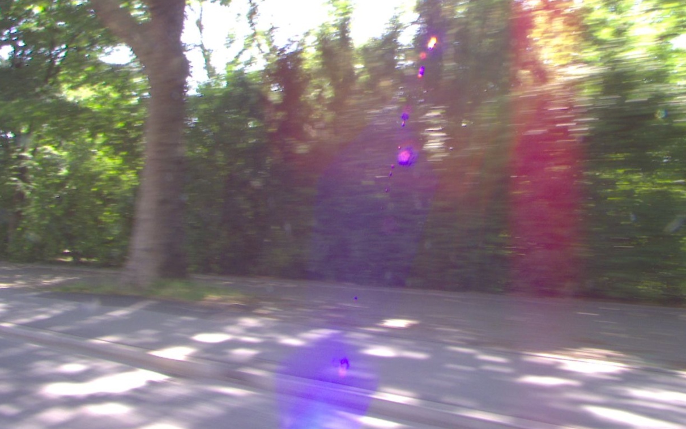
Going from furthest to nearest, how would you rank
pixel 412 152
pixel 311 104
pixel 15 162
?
pixel 15 162, pixel 311 104, pixel 412 152

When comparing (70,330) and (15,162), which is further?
(15,162)

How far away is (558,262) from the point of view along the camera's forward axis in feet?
31.2

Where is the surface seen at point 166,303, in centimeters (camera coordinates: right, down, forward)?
(-290, 141, 933)

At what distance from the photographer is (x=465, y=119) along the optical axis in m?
12.3

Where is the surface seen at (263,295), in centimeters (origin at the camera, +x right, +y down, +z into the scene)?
(-143, 141, 1014)

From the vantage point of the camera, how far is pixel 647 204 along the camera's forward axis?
863 cm

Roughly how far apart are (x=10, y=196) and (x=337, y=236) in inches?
625

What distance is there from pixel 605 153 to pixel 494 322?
350 cm

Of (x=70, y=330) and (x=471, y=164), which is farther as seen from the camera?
(x=471, y=164)

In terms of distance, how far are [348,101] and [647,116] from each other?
6.97m

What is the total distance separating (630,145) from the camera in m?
8.96

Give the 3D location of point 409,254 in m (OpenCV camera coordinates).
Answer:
(1.38, 0.80, 11.37)

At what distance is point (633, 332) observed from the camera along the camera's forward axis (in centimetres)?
716

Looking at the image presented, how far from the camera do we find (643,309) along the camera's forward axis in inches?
342

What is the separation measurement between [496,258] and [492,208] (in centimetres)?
108

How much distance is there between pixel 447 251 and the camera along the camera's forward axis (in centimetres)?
1158

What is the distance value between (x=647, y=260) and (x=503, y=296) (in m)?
2.46

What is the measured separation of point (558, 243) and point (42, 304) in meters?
9.19

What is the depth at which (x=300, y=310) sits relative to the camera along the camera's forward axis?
28.9 ft

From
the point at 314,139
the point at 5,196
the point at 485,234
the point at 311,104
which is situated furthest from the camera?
the point at 5,196

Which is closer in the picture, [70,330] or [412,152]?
[70,330]

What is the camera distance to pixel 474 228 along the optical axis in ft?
33.8
